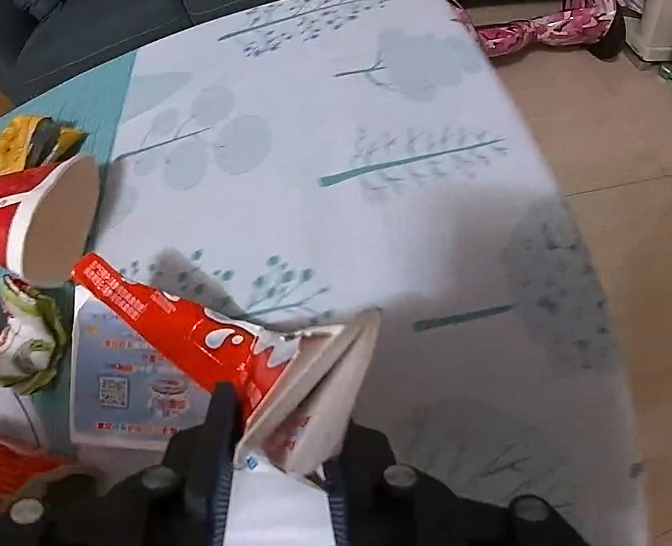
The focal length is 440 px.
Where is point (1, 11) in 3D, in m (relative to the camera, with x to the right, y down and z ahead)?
(-1.021, -0.858, 0.894)

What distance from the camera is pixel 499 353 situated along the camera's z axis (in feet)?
0.54

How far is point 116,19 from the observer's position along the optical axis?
95.3 centimetres

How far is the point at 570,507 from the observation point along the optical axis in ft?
0.44

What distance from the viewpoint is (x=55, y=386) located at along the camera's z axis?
0.19 m

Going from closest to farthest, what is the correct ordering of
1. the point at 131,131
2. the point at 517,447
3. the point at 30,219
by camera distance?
the point at 517,447
the point at 30,219
the point at 131,131

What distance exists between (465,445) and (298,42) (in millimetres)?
259

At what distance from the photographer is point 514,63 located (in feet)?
3.62

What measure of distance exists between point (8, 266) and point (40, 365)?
0.06m

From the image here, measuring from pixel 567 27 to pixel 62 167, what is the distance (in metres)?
1.32

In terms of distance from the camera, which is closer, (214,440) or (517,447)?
(214,440)

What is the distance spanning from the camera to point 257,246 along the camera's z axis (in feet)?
0.66

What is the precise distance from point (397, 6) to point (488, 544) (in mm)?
316

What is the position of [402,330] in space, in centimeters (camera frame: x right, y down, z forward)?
(2.7, 2.3, 17.6)

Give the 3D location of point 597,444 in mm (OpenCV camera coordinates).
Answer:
(107, 67, 143)

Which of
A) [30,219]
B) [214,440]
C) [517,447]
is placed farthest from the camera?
[30,219]

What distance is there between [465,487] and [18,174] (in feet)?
0.91

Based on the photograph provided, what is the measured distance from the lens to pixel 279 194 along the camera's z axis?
214 millimetres

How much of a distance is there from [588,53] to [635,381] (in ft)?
3.28

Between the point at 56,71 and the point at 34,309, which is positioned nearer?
the point at 34,309

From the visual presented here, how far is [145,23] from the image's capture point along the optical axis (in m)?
0.97

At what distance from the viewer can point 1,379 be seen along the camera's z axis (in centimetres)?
17.1
